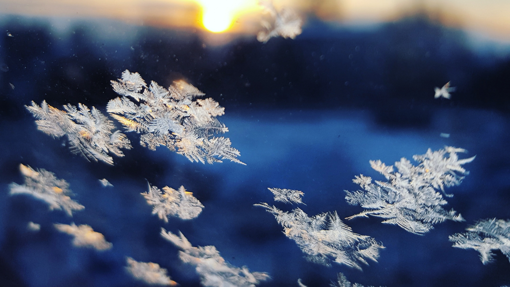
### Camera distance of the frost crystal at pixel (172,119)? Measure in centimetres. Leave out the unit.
5

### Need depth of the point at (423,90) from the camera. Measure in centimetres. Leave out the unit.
4

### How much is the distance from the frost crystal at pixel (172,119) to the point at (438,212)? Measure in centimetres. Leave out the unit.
4

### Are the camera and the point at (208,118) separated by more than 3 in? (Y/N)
N

